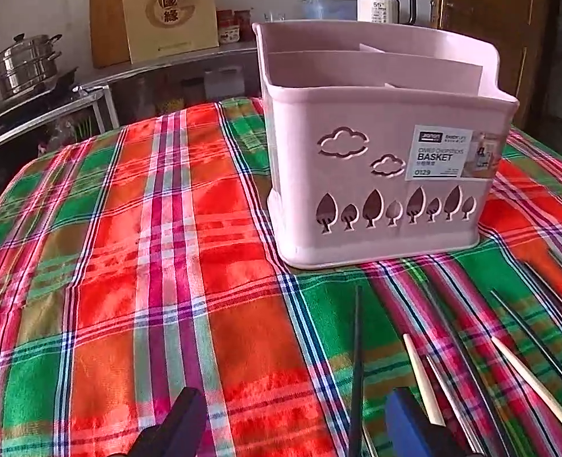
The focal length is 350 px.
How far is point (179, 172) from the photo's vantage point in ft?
1.063

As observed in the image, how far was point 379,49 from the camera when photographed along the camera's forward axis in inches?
8.81

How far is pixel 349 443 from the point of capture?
12.4cm

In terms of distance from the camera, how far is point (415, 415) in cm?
8.6

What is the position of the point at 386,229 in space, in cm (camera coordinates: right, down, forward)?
(6.4, 0.0, 20.9)

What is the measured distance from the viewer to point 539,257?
20.8cm

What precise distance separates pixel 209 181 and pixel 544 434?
0.982 feet

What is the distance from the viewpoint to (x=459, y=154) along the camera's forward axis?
0.180 meters

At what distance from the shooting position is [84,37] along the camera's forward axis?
1111 millimetres

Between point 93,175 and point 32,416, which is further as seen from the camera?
point 93,175

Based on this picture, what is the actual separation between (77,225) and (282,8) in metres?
1.416

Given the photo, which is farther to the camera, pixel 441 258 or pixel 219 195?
pixel 219 195

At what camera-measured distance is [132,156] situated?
37.9 cm

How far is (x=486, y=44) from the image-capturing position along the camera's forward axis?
18.2cm

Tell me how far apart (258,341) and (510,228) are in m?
0.210

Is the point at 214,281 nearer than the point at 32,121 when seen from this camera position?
Yes

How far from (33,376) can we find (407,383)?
0.676 ft

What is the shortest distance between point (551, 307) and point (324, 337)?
0.155 meters

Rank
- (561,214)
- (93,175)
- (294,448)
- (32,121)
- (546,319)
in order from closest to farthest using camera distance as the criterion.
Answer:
(294,448)
(546,319)
(561,214)
(93,175)
(32,121)

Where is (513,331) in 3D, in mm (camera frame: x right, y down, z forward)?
(134, 53, 162)

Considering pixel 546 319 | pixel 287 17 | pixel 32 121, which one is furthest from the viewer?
pixel 287 17

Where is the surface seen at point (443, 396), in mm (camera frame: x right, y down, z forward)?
(77, 76, 137)

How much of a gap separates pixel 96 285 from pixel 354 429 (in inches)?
7.08
